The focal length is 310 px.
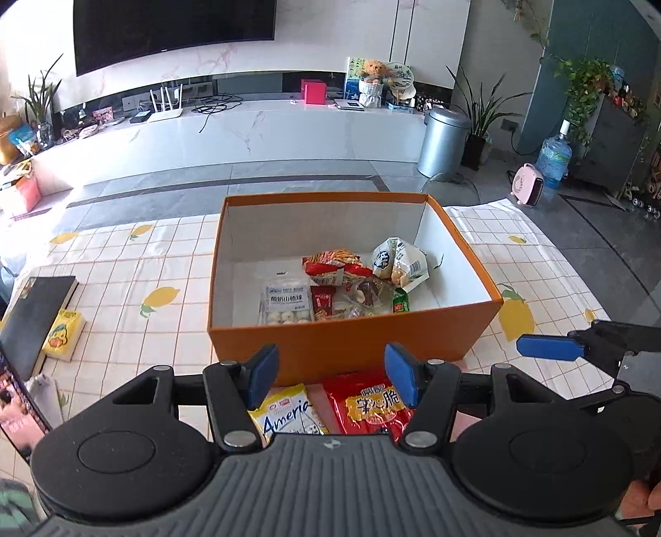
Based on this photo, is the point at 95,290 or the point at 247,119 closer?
the point at 95,290

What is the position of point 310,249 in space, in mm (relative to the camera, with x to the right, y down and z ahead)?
(-32, -40, 457)

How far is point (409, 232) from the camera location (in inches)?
18.38

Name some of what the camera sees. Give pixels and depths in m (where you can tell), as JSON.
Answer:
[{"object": "black book", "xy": [37, 318]}, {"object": "lemon-print checked cloth", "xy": [145, 269], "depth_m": 0.418}, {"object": "open orange box", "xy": [351, 343], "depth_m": 0.272}, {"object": "yellow packet", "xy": [64, 339]}, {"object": "yellow-white bag", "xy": [285, 413], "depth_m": 0.282}, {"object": "metal bin", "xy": [442, 141], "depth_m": 1.461}]

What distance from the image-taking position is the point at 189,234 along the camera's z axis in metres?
0.484

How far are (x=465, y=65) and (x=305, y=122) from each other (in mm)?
1166

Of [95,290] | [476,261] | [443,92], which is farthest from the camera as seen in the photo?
[443,92]

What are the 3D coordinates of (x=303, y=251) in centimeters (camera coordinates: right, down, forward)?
(-4.3, -3.7, 45.8)

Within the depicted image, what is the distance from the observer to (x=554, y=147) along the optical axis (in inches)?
67.43

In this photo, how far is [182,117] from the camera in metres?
1.294

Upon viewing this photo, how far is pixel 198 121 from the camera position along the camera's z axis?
1327mm

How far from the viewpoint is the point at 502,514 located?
0.037 meters

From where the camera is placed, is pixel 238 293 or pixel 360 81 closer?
pixel 238 293

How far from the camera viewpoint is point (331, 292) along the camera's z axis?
40.2cm

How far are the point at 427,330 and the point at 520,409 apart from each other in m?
0.225

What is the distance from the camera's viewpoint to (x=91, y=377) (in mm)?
282

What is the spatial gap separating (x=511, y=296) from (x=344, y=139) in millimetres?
1399

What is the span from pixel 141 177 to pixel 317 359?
5.483 feet
